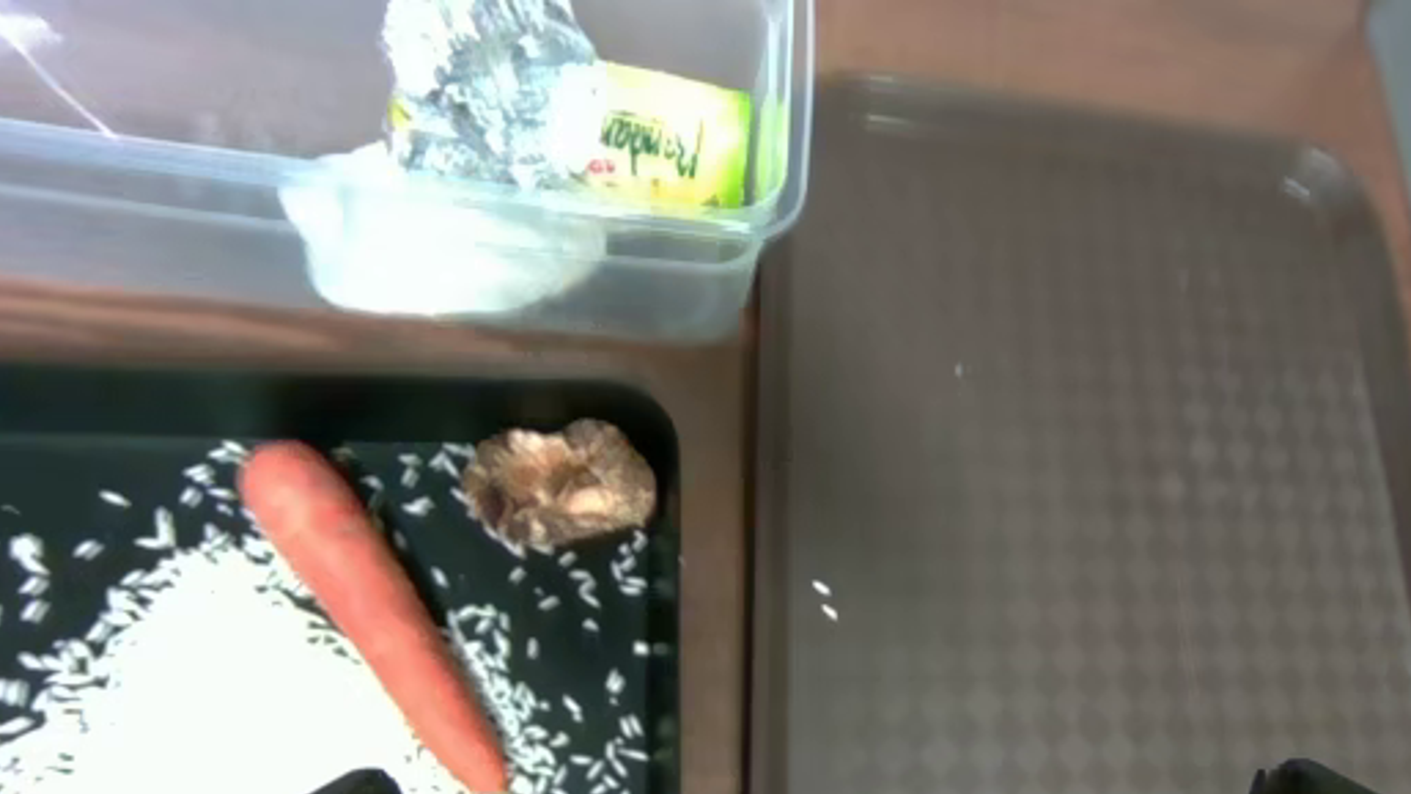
the black tray located at <363, 402> distance from lens:
300 millimetres
object length the orange carrot located at <374, 611>:
132 millimetres
3D distance between the brown serving tray located at <1102, 495> and the black tray located at <363, 402>:
280 millimetres
